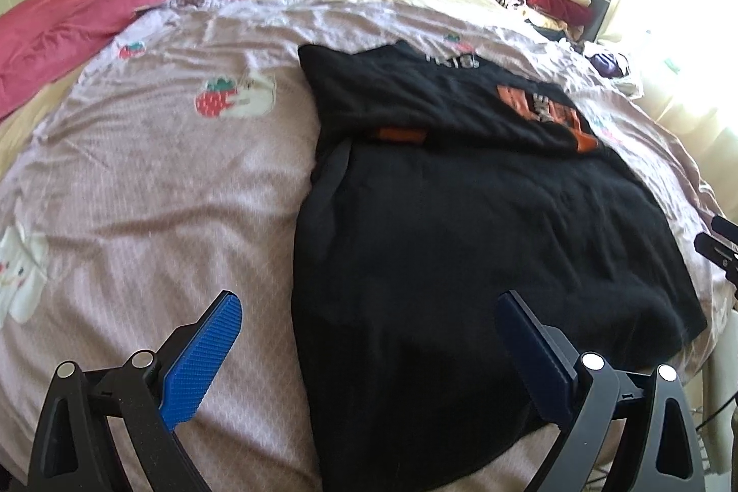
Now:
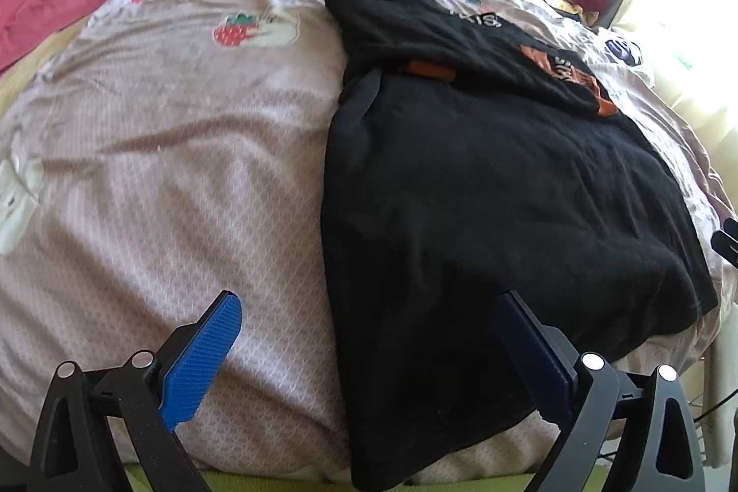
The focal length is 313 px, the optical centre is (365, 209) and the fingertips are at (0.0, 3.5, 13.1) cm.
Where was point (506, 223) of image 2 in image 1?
[467, 295]
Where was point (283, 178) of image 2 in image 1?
[259, 267]
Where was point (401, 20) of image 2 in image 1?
[373, 80]
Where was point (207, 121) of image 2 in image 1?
[190, 210]
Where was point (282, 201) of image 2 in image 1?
[259, 288]
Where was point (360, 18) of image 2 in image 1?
[332, 82]
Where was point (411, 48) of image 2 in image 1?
[380, 115]
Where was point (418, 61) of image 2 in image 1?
[387, 128]
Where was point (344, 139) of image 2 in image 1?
[310, 232]
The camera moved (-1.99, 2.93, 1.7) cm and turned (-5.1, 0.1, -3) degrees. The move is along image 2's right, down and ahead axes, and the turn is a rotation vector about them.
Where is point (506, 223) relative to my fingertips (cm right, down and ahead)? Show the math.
In image 1: (467, 295)
Lens distortion: too large to triangulate
Depth by eye: about 15.6 cm
Right of the camera: about 7.5 cm
Down from the camera: about 0.8 cm
Offset = (right, down, depth) - fingertips = (7.5, 0.8, 15.6) - (0.0, 3.5, 13.1) = (7.5, -2.7, 2.5) cm
Would closing now pinch that exact spot? no
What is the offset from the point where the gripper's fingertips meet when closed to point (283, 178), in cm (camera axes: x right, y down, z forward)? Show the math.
In image 1: (259, 267)
Lens distortion: small
Corrected for the turn = (259, 267) rotated by (5.1, -0.1, 3) degrees = (257, 233)
Disparity in y = 233 - 178 = 55 px
Pixels from centre = 233 - 209 = 24 px
Depth = (focal length * move down - pixels from centre * move ahead) / disparity = (313 * 2.93 - 24 * 1.7) / 55 = (917.09 - 40.8) / 55 = 876.29 / 55 = 15.9 cm
Right of the camera = (x - centre x) * depth / focal length = (283 - 365) * 15.9 / 313 = -4.2 cm
Down from the camera = (y - centre y) * depth / focal length = (178 - 209) * 15.9 / 313 = -1.6 cm
Offset = (right, down, depth) - fingertips = (-4.2, -1.6, 15.9) - (0.0, 3.5, 13.1) = (-4.2, -5.1, 2.8) cm
Would closing now pinch that exact spot? no
